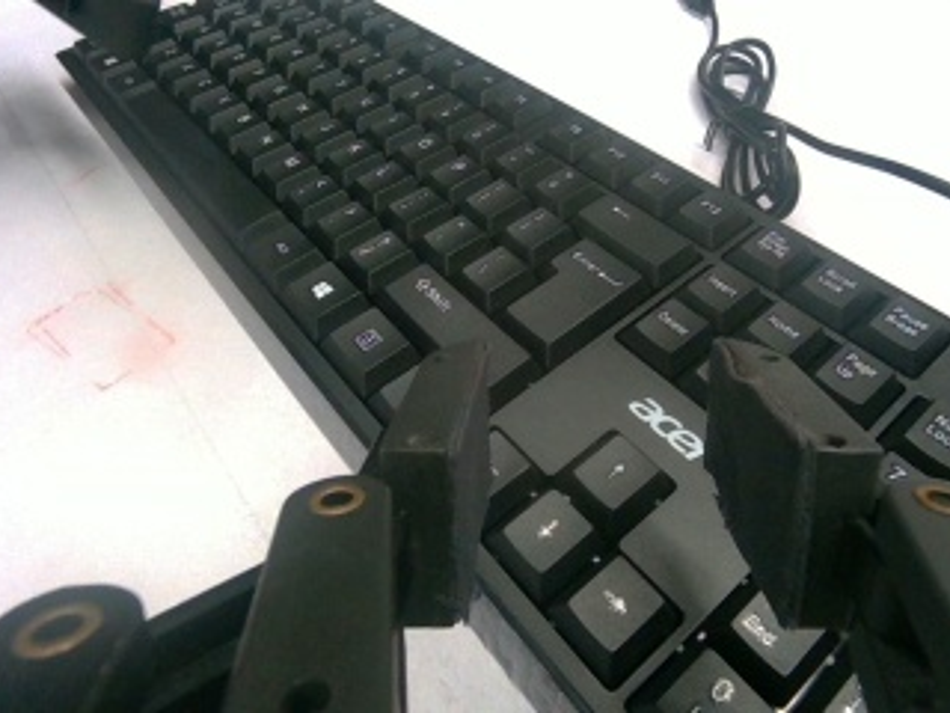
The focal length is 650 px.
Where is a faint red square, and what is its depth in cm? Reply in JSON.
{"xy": [108, 340], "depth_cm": 19.0}
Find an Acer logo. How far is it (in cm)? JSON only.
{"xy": [684, 441], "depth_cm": 14.2}
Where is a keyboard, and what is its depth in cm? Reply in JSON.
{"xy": [423, 212], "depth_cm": 18.9}
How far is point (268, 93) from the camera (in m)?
0.240
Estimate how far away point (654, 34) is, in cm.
30.7
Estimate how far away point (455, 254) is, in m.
0.177
